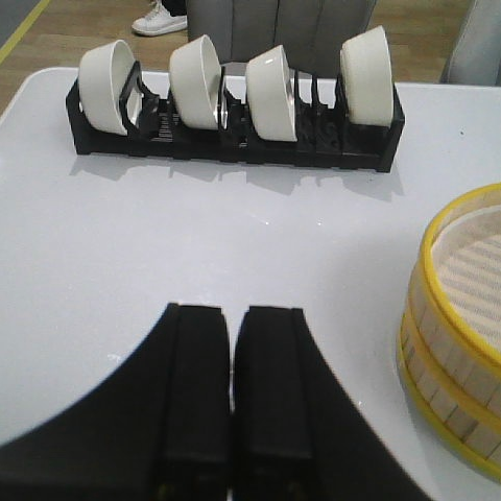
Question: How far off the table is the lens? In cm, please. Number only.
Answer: 40.7

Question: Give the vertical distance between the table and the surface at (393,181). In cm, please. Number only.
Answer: 0.0

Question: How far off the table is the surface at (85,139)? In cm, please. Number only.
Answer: 2.1

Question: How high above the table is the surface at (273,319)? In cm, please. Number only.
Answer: 31.5

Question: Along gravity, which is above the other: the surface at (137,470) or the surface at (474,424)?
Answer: surface at (137,470)

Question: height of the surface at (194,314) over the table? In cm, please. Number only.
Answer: 31.4

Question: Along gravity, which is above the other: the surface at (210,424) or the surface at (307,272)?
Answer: surface at (210,424)

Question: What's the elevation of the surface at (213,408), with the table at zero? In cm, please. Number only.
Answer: 32.8

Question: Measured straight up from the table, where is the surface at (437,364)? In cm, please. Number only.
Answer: 7.2

